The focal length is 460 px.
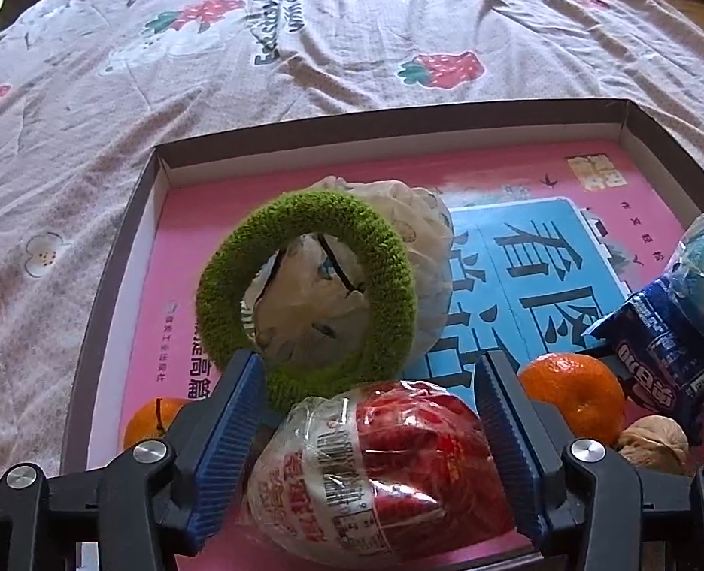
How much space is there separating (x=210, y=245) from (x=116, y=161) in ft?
0.372

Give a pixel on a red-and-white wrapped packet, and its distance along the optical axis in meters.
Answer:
(374, 469), 0.107 meters

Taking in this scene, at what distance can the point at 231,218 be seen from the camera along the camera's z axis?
0.240 metres

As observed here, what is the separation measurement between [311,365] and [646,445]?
11.4 centimetres

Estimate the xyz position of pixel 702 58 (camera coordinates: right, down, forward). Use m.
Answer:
(0.367, -0.228, 0.338)

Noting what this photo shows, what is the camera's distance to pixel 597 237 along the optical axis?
0.213m

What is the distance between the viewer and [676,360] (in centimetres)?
13.7

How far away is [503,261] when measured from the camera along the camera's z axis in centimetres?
20.9

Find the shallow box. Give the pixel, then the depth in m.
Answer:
(110, 297), 0.186 m

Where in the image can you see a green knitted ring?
(306, 297)

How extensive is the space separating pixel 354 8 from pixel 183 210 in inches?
11.91

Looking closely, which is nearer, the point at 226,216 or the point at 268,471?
the point at 268,471

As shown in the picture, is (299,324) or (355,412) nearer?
(355,412)

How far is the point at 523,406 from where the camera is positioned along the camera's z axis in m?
0.093

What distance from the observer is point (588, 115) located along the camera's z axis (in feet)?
0.827

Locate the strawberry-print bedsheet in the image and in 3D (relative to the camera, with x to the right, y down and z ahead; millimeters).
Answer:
[306,26], at (-45, -238, 381)

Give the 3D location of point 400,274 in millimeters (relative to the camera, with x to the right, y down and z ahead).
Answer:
(15, -3, 143)

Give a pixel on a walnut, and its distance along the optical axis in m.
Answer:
(652,443), 0.115 m

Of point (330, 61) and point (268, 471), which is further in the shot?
point (330, 61)

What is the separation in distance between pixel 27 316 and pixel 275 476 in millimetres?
180

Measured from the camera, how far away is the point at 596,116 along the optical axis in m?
0.252

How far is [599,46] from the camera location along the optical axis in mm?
351
